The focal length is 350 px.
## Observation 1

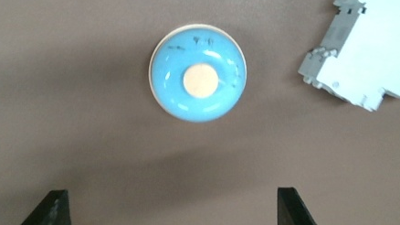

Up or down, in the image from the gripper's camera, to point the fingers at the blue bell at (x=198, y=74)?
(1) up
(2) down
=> 1
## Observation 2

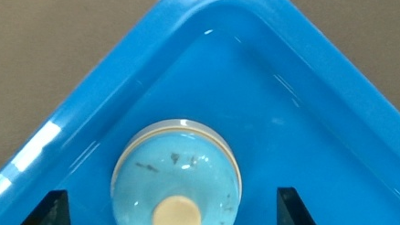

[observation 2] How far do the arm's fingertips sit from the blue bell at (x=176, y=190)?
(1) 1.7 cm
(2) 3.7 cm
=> 1
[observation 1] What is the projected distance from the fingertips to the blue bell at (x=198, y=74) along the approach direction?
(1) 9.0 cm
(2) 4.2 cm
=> 2
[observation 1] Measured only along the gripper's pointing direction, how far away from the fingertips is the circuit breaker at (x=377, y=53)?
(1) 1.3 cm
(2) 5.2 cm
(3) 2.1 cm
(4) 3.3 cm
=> 2
